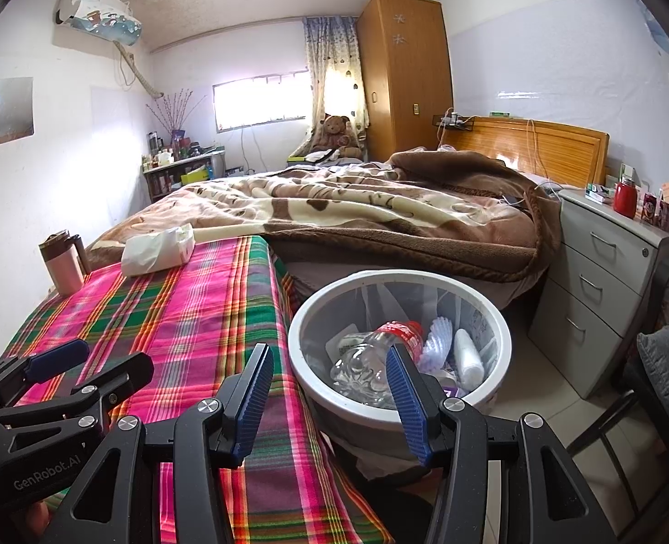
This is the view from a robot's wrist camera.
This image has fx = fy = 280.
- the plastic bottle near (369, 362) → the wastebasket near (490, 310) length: 0.162 metres
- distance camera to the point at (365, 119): 2.413 metres
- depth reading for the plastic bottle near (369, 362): 0.247 metres
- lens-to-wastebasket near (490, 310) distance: 0.292 metres
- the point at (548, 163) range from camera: 0.973 metres
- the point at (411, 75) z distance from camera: 1.701 metres
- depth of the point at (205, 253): 0.508 metres
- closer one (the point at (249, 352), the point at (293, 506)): The point at (293, 506)
